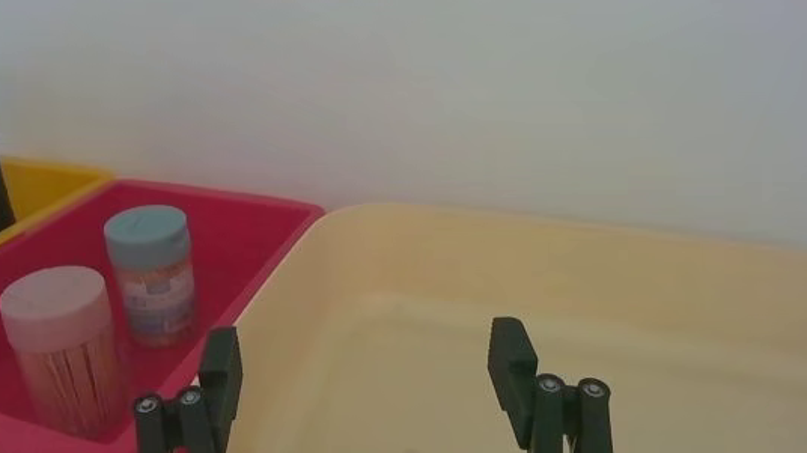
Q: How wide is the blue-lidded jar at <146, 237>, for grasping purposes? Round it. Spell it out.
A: Four centimetres
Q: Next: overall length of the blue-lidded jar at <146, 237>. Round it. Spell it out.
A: Nine centimetres
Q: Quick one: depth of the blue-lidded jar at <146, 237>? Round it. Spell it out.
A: Thirty-five centimetres
